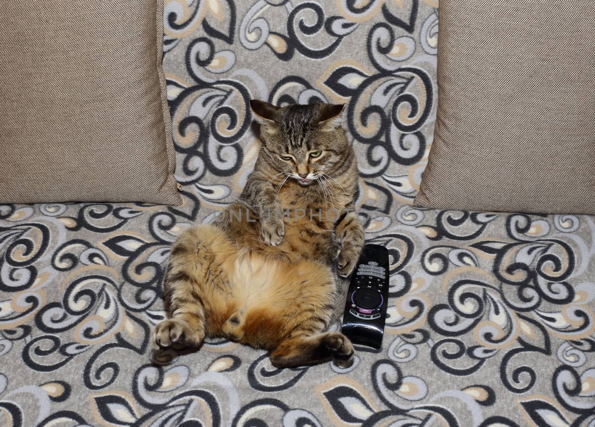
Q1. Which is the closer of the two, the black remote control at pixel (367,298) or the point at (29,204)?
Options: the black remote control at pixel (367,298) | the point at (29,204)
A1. the black remote control at pixel (367,298)

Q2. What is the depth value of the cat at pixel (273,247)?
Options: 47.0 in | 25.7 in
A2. 47.0 in

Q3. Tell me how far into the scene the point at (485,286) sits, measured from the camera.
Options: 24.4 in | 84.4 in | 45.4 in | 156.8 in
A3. 45.4 in

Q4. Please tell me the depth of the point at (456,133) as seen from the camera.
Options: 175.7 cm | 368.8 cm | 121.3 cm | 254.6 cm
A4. 121.3 cm

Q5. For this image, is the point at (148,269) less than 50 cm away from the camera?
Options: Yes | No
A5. No

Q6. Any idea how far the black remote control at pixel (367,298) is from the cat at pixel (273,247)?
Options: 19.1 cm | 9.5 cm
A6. 19.1 cm

